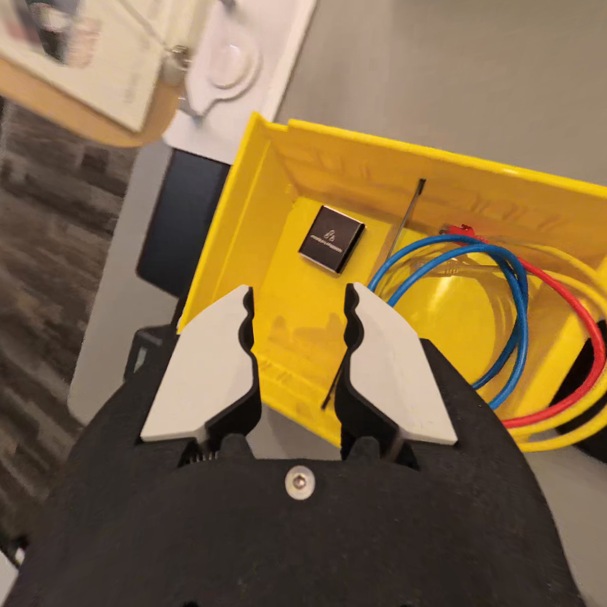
Prompt: What's the distance from my viewpoint to the spot at (533,345), in cm? Digits only.
Response: 20.9

Prompt: How far does the spot at (561,152) lie from the point of view of this shot, in cm? Digits only.
Response: 22.5

Prompt: How far away does the spot at (474,37) sit from the point where this was shot, in cm? Digits only.
Response: 24.4

